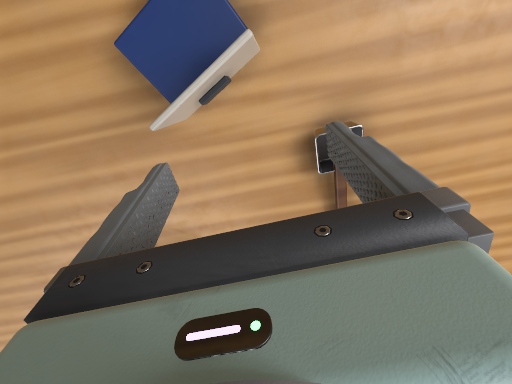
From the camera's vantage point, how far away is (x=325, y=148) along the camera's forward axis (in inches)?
18.83

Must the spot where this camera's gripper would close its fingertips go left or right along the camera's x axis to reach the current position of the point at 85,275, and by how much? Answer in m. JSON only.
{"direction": "left", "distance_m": 0.045}

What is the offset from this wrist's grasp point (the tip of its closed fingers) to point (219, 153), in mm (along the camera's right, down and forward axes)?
(-62, -48, 298)

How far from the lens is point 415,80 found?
431 mm

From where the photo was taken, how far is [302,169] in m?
0.505

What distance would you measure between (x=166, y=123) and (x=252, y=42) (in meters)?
0.128

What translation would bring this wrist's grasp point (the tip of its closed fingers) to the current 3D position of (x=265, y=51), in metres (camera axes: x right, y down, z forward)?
(0.020, -0.194, 0.218)

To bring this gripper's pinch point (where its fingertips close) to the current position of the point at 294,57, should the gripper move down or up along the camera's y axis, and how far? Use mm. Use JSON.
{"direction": "up", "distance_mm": 188}

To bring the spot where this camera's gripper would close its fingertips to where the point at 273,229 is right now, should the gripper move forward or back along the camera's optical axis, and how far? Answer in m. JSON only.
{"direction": "back", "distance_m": 0.110}

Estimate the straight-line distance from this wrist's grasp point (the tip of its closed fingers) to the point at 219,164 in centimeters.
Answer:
31.7

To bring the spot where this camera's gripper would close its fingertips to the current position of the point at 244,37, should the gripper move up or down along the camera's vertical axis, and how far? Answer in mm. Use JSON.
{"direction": "up", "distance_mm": 121}

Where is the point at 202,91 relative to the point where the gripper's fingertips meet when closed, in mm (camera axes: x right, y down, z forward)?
(-55, -90, 109)

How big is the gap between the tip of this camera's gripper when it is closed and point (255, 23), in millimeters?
301

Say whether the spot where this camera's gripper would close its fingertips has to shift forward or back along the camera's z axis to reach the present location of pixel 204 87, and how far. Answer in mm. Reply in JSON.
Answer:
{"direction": "forward", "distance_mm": 98}

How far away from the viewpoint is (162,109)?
0.440 metres

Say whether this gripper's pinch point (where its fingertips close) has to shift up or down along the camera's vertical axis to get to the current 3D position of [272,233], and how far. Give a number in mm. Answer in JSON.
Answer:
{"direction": "down", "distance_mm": 35}

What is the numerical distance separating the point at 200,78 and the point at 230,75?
0.092m

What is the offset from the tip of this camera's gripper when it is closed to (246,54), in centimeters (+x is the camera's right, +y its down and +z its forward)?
(-0.5, -13.4, 11.4)

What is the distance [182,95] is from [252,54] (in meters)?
0.119

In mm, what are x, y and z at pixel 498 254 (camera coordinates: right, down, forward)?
(594, 153, 638)
